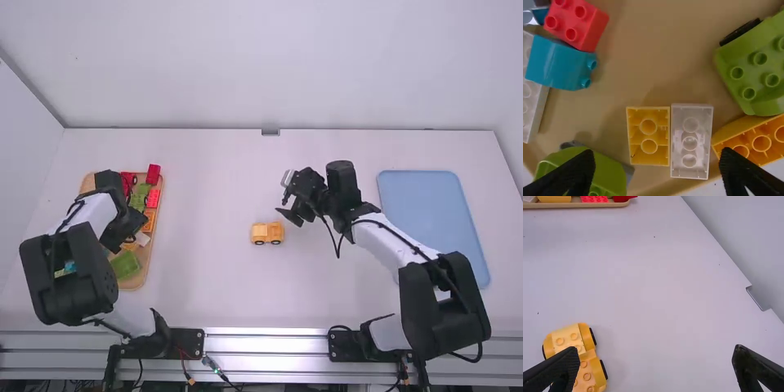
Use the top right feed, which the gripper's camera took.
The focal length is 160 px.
[INFO] the tray at 661,49 in-plane TCP correction: Right by 0.1 inches, then up by 2.1 inches
[INFO] lateral move to align with the yellow block at 637,141: Left by 0.6 inches
[INFO] end effector to the yellow block at 637,141 axial: 1.2 inches
[INFO] fingertips to the tray at 661,49 along approach axis: 2.5 inches
